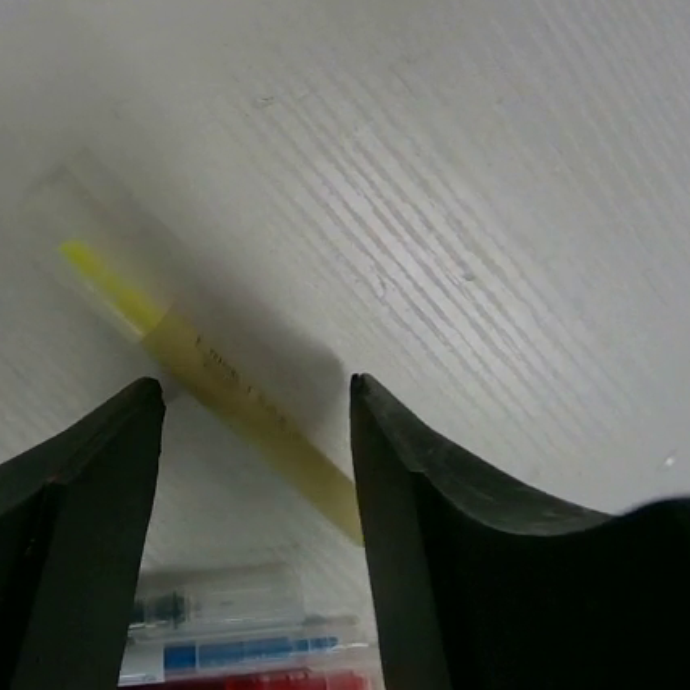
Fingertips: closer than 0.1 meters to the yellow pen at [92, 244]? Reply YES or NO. YES
